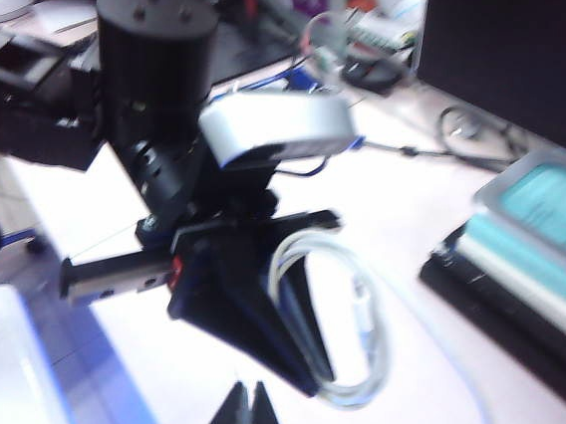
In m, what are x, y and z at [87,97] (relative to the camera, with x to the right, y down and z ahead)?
(-0.108, -0.064, 0.255)

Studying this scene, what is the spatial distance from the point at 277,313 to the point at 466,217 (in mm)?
462

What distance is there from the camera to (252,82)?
870 millimetres

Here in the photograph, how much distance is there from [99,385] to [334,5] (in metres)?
1.160

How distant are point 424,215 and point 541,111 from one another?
22.1 centimetres

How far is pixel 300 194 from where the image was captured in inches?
25.77

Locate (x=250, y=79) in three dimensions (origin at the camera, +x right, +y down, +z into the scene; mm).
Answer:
(-62, -257, 878)

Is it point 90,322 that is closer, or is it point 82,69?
point 82,69

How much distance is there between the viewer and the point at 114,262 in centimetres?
21.0

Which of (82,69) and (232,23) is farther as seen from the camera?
(232,23)

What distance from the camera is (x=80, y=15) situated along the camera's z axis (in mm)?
1123

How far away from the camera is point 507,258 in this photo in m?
0.458

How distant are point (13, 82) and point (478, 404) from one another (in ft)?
1.510

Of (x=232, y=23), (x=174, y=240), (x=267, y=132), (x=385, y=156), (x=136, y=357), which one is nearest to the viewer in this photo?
(x=267, y=132)

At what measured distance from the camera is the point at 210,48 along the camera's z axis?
9.27 inches

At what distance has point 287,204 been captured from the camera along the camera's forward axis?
0.644 meters

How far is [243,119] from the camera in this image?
17.5 cm

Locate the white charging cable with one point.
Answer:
(378,343)
